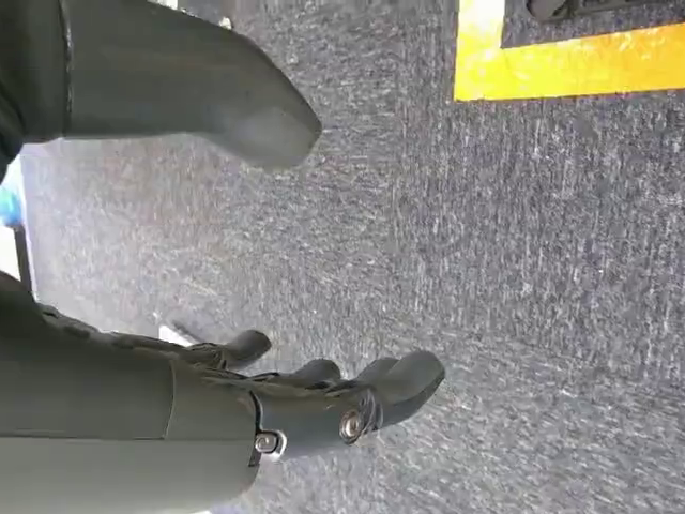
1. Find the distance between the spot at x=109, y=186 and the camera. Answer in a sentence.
The depth is 1528 millimeters.
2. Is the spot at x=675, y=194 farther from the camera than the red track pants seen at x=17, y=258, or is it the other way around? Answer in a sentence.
The camera can't see the red track pants from here.
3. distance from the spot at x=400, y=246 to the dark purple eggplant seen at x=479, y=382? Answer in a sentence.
I can't spot any dark purple eggplant.
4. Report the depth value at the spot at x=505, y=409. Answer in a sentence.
Its depth is about 655 millimeters.
